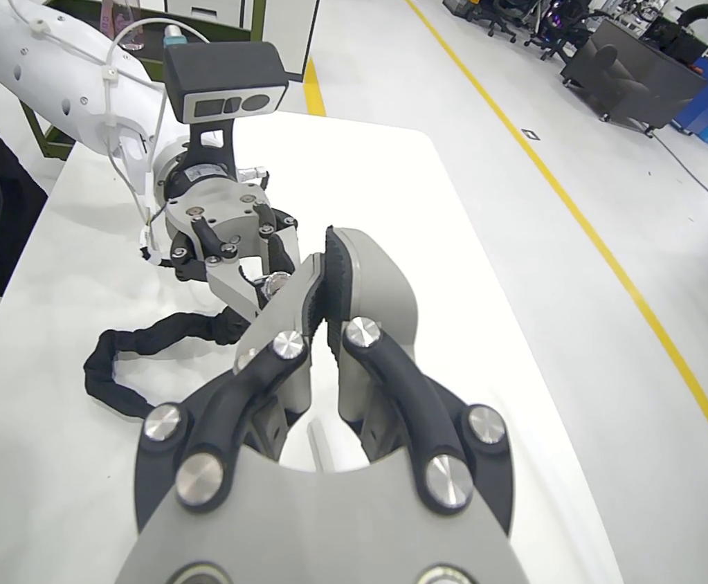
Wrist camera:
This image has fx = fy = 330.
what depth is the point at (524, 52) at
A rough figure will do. 12 ft
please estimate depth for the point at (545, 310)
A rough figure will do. 5 ft
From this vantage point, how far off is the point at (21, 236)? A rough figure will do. 2 ft
